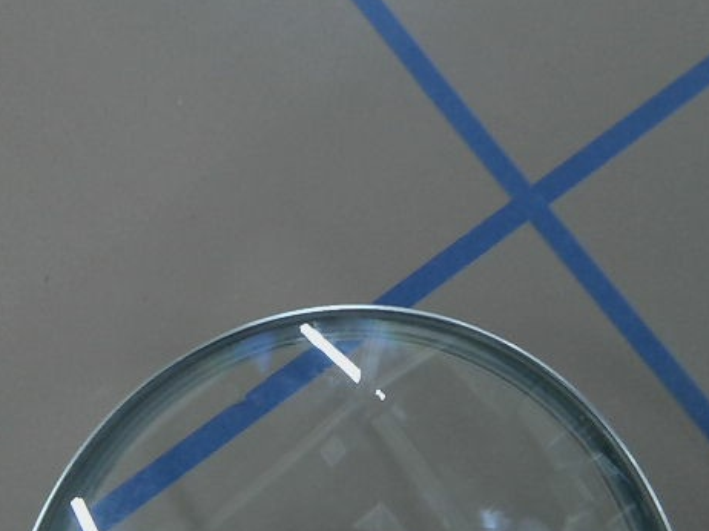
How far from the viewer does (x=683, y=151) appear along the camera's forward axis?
0.950ft

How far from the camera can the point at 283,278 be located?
10.45 inches

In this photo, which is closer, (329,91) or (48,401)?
(48,401)

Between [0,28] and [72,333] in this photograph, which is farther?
[0,28]

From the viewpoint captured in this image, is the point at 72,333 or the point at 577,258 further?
the point at 577,258

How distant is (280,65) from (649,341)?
178 millimetres

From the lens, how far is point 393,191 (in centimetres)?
27.6

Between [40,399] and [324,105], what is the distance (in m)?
0.153

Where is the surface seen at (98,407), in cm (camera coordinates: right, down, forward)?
(-9.1, 5.1, 25.1)

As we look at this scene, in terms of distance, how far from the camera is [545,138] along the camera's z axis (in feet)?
0.937

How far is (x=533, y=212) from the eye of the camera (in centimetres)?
27.9

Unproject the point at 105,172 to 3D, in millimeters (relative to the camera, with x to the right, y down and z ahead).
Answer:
(-95, -35, 268)

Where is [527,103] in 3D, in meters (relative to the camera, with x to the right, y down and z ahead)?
(0.069, -0.065, 0.288)

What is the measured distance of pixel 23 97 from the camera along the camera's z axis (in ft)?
0.892

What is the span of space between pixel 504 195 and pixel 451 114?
3.8cm

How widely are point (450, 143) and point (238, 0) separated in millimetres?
103

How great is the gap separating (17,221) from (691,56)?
275mm

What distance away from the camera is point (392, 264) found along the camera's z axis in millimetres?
270

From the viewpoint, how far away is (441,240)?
0.274 m

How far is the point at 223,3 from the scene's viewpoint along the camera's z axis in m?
0.286

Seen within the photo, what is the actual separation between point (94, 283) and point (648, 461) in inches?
8.41
